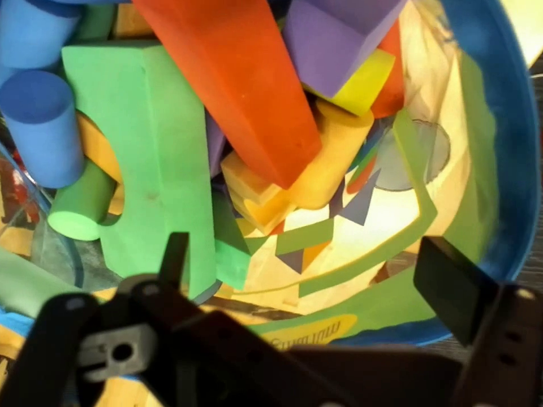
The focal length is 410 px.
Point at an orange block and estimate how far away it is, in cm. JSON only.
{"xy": [218, 34], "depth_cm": 17.9}
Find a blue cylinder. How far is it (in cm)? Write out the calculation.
Location: (35, 94)
Edge pixels: (26, 70), (64, 186)
Apparent span = √((64 − 26)² + (186 − 70)²) = 122 px
Physical span ≈ 7.7 cm
Distance from the camera = focal length × physical span / apparent span = 410 × 7.7 / 122 = 25.9 cm
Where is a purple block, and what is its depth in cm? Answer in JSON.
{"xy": [336, 29], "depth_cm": 19.3}
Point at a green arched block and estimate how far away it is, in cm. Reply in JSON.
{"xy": [138, 99], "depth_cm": 21.9}
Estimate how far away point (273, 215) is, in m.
0.337
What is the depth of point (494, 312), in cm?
10.1
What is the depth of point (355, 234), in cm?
27.9
